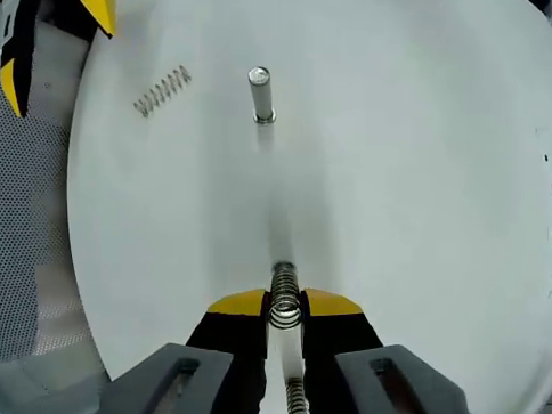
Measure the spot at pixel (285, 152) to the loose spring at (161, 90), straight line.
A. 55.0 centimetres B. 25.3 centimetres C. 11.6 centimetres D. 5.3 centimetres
C.
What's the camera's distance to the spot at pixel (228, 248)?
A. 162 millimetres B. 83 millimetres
A.
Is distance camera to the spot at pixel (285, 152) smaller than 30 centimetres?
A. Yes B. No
A.
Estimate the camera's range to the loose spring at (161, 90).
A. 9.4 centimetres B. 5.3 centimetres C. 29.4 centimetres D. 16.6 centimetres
D.
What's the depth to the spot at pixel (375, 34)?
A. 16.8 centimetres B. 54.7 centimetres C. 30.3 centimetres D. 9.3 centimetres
A.
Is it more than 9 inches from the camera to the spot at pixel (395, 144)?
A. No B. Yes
A.
